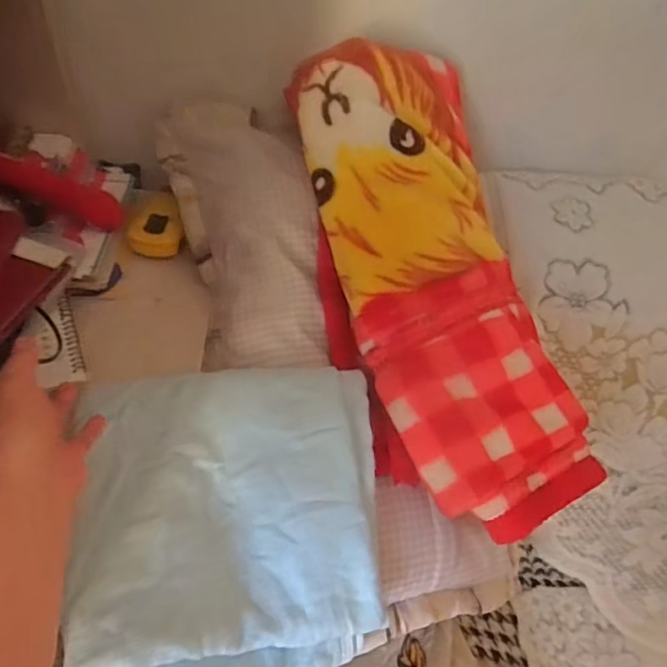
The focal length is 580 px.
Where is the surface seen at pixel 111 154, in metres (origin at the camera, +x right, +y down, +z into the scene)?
(-0.342, -0.277, 0.889)

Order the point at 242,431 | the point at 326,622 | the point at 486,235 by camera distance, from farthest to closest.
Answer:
the point at 486,235
the point at 242,431
the point at 326,622

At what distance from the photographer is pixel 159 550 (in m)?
0.482

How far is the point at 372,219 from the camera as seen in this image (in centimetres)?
64.1

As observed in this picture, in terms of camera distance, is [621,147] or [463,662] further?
[621,147]

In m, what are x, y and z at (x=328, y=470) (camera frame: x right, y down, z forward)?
(-0.005, 0.134, 0.564)

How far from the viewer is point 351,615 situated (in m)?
0.527

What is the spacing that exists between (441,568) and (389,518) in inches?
3.43

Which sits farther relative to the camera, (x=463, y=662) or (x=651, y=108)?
(x=651, y=108)

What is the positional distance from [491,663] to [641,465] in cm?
37.5

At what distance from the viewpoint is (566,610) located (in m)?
0.941

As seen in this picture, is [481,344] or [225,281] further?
[225,281]

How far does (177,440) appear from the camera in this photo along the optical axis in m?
0.571

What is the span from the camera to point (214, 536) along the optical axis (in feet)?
1.727

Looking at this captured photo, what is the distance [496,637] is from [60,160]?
3.138 ft

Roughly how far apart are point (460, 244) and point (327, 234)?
0.152m

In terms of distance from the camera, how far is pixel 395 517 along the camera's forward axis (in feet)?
2.014

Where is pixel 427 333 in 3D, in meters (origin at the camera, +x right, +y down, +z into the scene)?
(0.098, 0.000, 0.599)

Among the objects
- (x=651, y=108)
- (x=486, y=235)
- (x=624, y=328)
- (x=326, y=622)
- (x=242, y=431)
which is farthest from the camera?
(x=651, y=108)

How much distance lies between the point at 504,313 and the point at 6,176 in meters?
0.629

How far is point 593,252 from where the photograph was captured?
81.1 centimetres

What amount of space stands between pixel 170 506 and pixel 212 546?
0.053m

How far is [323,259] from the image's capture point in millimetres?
688
